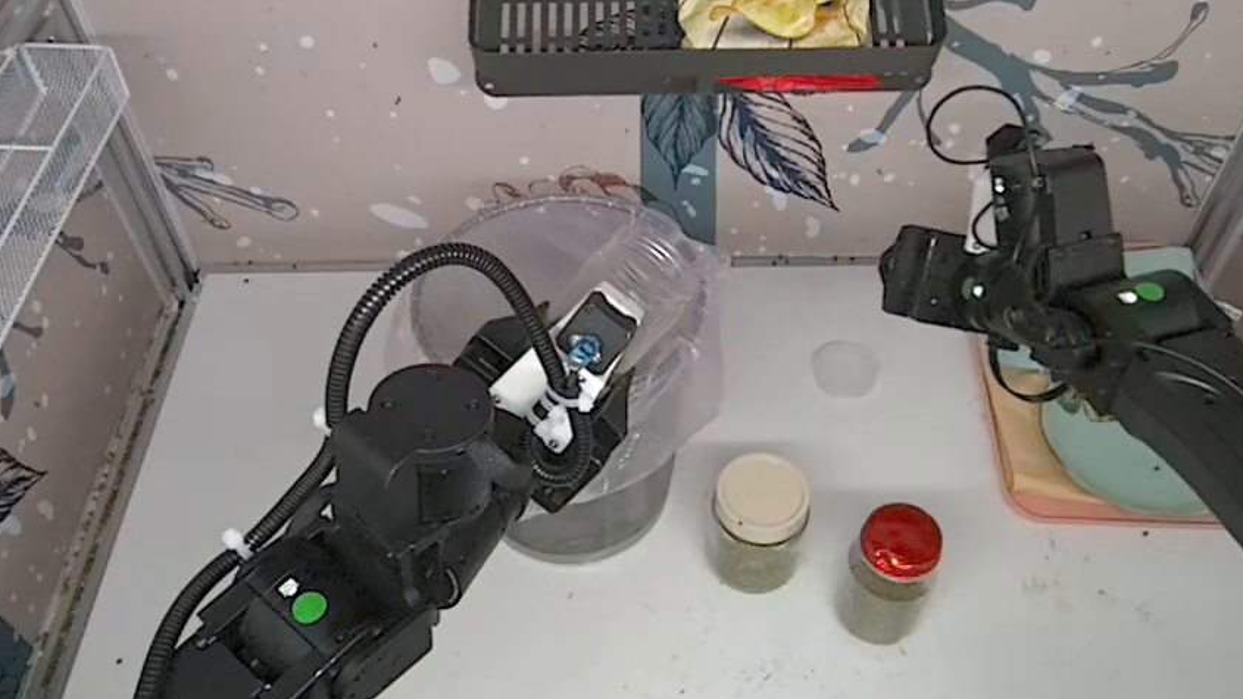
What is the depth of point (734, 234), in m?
1.266
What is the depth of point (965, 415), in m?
1.108
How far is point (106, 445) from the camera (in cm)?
114.7
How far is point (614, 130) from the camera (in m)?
1.161
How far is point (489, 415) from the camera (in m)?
0.487
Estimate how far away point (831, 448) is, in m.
1.094
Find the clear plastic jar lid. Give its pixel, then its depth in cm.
(842, 368), 115.4 cm
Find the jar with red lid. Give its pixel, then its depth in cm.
(896, 540), 86.3 cm
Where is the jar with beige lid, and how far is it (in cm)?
(759, 498), 91.0 cm
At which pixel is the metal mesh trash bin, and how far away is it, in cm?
(622, 521), 96.6 cm
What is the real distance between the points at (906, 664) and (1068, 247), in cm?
44.5
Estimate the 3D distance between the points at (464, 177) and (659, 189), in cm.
22.3
